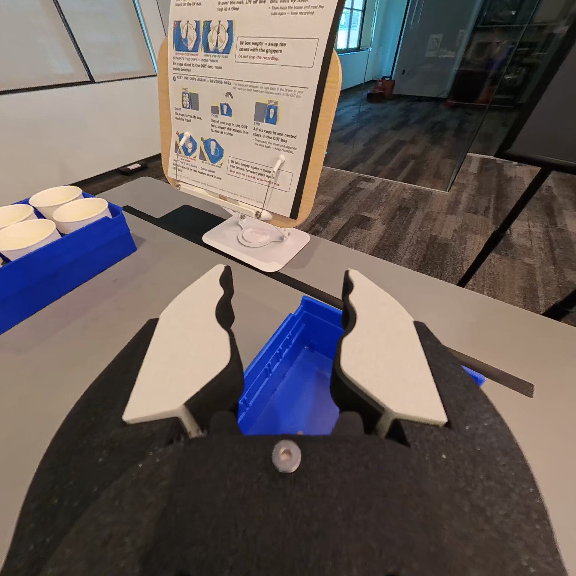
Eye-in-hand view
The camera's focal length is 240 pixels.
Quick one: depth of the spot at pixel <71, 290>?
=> That's 0.467 m.
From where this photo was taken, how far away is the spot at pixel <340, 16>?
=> About 0.273 m from the camera.
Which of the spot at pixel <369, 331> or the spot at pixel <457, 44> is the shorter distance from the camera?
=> The spot at pixel <369, 331> is the nearer one.
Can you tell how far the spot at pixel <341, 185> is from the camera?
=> The camera is 2.432 m from the spot at pixel <341, 185>.
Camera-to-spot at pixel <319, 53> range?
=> About 0.292 m.
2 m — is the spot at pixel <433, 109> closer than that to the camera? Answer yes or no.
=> No
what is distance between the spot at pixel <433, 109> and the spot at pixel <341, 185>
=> Somewhere around 3.975 m.
